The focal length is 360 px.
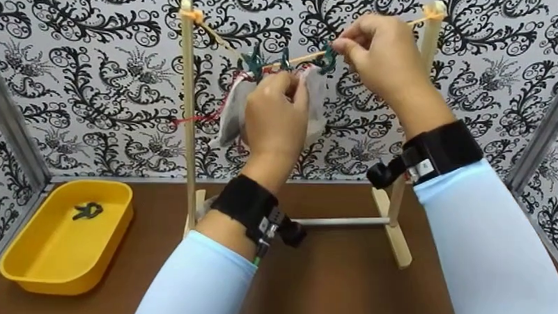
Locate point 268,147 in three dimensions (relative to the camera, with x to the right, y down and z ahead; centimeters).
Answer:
(-1.4, -1.2, 46.8)

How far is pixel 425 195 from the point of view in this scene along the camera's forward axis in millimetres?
403

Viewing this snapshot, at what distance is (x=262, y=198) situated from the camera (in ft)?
1.412

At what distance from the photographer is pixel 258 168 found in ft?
1.491

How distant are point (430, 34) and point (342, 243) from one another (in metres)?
0.423

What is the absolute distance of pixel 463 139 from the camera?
403 mm

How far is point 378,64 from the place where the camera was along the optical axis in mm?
446

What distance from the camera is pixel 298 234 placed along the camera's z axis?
18.54 inches

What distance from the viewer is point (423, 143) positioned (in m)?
0.405

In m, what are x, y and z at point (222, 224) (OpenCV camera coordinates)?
(-0.064, 0.078, 0.416)

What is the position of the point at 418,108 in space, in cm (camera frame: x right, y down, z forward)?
(16.2, -5.6, 42.1)

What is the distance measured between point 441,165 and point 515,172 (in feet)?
2.245

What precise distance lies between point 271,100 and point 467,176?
0.788 ft

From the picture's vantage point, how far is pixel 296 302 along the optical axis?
2.101 ft

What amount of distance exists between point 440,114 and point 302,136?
0.173 metres

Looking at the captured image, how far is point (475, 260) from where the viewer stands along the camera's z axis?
358 millimetres

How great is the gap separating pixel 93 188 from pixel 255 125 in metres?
0.515
